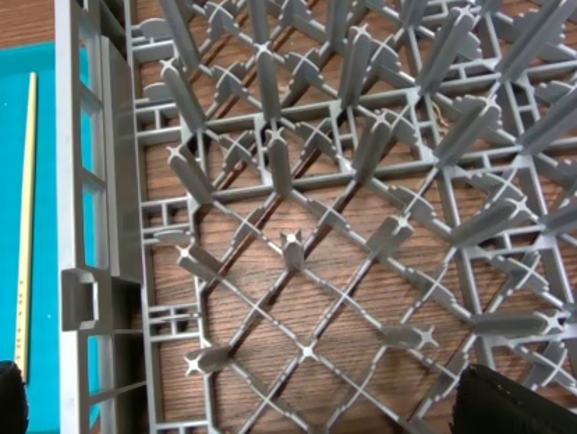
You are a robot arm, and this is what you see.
Operator: Horizontally in the frame, is the grey dish rack seen at (445, 105) to the right or left of the hand?
Robot: right
Operator: moving the gripper 20 inches forward: do the fingertips end up short of the grey dish rack seen at (445, 105)? (yes/no)
Robot: no
